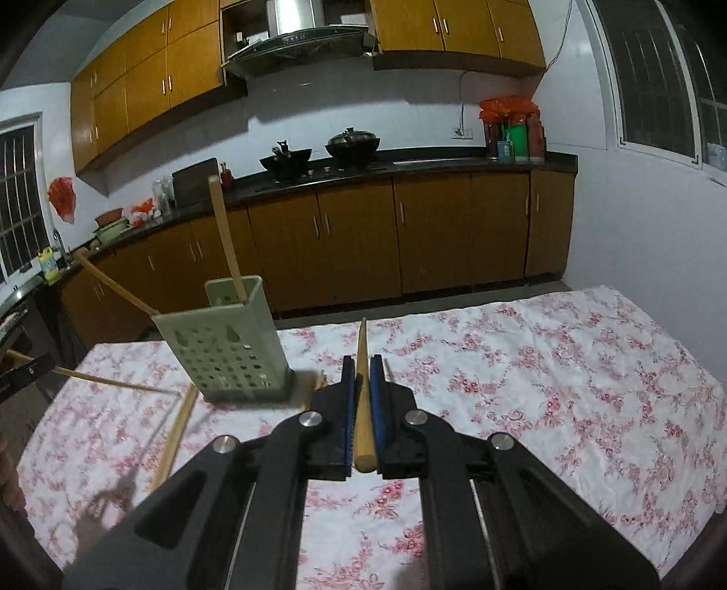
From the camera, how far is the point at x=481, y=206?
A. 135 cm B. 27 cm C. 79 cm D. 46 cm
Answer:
A
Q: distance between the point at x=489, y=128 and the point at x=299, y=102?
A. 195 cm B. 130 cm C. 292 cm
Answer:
B
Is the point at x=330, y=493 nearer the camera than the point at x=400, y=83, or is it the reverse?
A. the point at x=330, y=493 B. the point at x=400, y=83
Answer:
A
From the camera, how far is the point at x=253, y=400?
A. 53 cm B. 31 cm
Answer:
B
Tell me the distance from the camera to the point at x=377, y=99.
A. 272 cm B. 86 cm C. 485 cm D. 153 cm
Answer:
D
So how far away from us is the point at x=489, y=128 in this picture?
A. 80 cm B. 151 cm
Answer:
B
